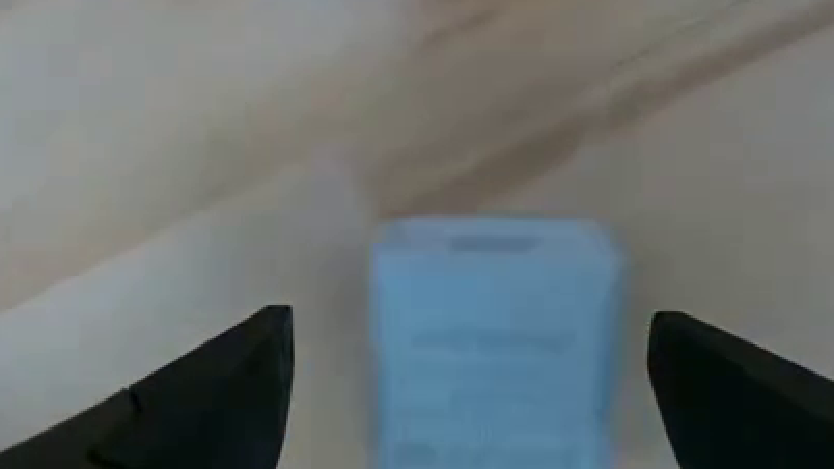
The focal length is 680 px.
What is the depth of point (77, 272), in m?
0.122
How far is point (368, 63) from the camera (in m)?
0.108
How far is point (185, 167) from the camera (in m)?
0.115
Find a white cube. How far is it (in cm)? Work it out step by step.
Location: (496, 378)
Edge pixels: (377, 380), (610, 389)
Apparent size = √((610 − 377)² + (389 − 380)²) = 233 px
Real size ≈ 3.2 cm
Depth = focal length × real size / apparent size = 680 × 3.2 / 233 = 9.3 cm
